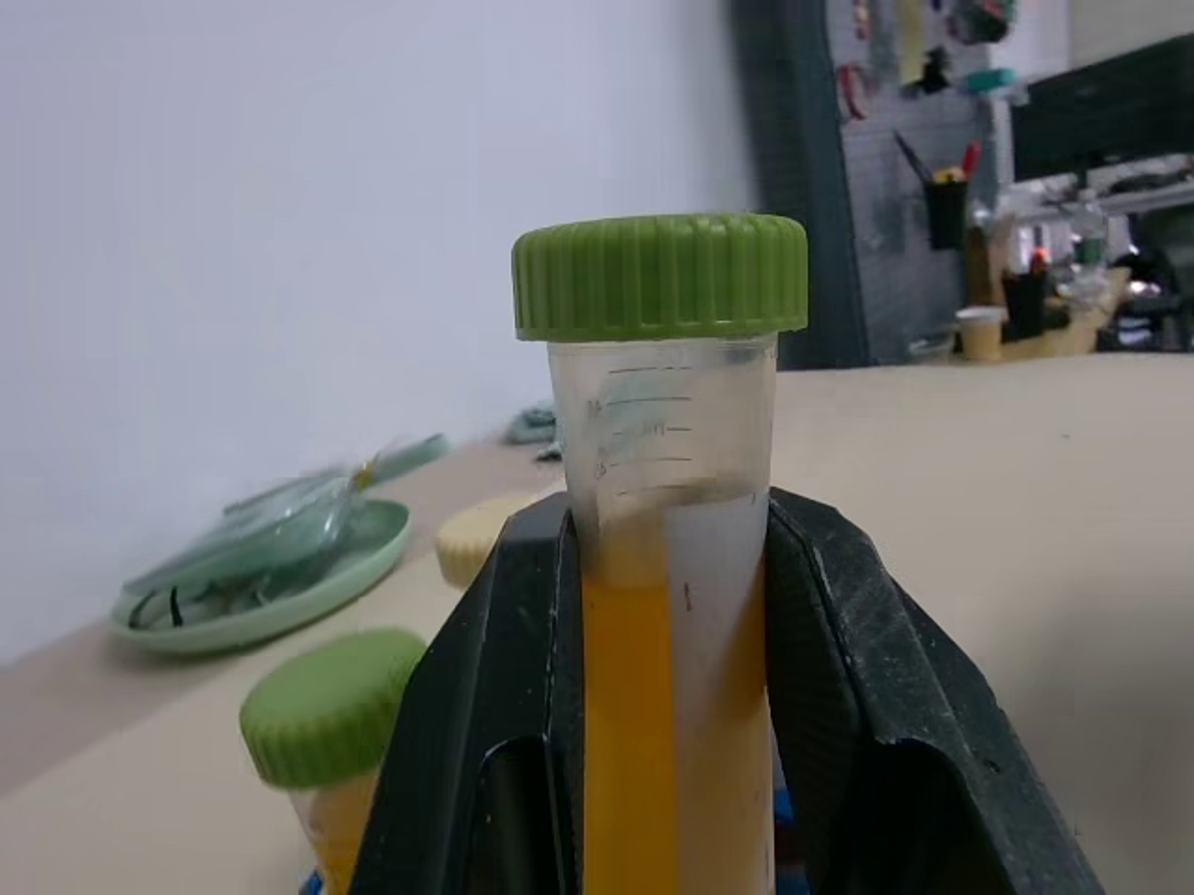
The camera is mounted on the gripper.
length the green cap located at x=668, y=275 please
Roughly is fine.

around 3 centimeters

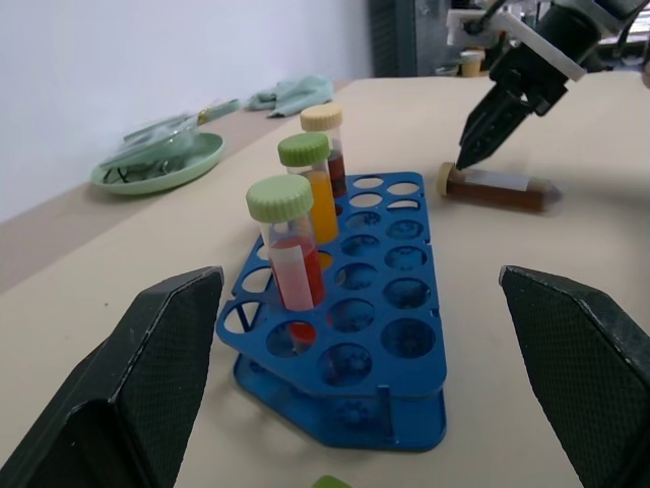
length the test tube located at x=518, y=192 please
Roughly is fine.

around 11 centimeters

